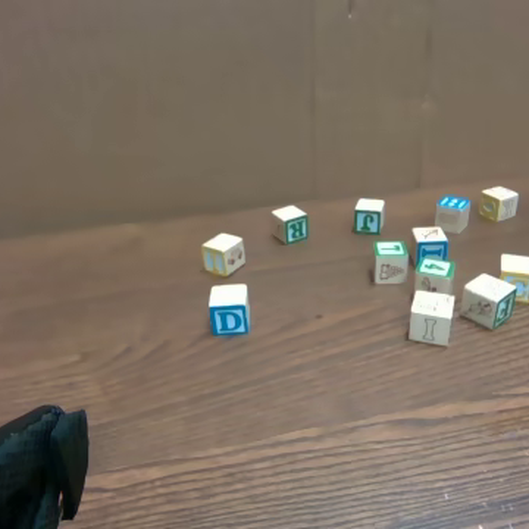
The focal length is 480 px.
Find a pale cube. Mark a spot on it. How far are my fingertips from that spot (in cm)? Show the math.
Where the fingertips would meet: pixel (301, 435), depth ≈ 9.5 cm
Pale cube: pixel (432, 306), depth ≈ 36.9 cm
Forward = object depth - fingertip depth = 36.9 - 9.5 = 27.4 cm
Right of the fingertips ≈ 9.9 cm
Down from the fingertips ≈ -0.3 cm
Straight-line distance = √(forward² + right² + down²) = √(27.4² + 9.9² + (-0.3)²) = 29.1 cm
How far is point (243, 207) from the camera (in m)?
0.622
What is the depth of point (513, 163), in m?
0.668
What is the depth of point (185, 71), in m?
0.529
